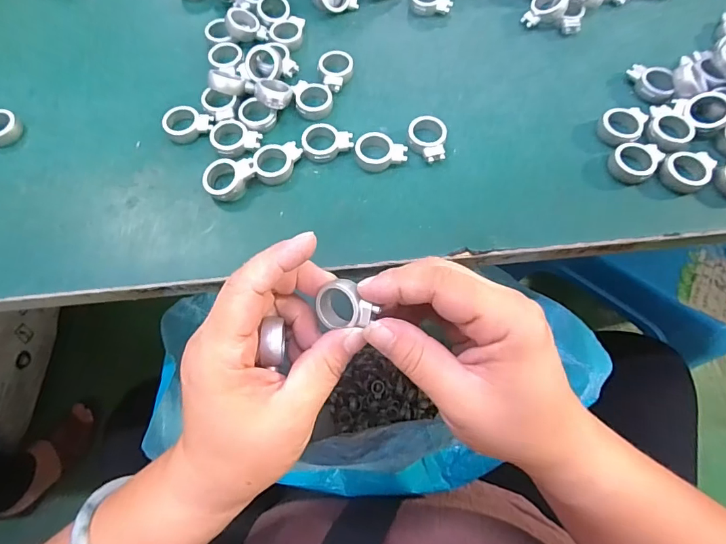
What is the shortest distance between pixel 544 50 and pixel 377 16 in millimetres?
133

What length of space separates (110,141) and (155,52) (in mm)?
86

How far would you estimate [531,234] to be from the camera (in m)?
0.27

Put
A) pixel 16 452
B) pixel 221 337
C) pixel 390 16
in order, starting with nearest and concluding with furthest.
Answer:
pixel 221 337
pixel 390 16
pixel 16 452

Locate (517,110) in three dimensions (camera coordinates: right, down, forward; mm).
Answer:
(109, -115, 306)

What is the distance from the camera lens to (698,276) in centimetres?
53.1

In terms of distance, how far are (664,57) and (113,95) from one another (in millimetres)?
409

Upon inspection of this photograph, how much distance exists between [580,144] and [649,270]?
31.4 centimetres

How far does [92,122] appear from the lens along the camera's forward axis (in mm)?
298

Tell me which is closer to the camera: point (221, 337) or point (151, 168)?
point (221, 337)

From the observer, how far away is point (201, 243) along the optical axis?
0.859ft

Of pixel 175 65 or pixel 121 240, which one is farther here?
pixel 175 65

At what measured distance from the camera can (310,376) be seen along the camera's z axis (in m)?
0.20

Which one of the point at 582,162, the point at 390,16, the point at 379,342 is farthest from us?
the point at 390,16

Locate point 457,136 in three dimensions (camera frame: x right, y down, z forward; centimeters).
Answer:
(6.4, -9.4, 29.6)

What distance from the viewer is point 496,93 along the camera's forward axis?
31.1 centimetres

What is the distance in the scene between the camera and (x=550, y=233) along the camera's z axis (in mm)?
270

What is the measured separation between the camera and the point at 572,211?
27.5 cm

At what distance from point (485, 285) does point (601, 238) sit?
120mm

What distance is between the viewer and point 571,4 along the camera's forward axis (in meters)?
0.33

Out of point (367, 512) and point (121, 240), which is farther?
point (367, 512)

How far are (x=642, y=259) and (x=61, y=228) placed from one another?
58.8 centimetres

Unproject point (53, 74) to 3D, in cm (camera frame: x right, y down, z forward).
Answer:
(-24.0, -15.4, 31.2)
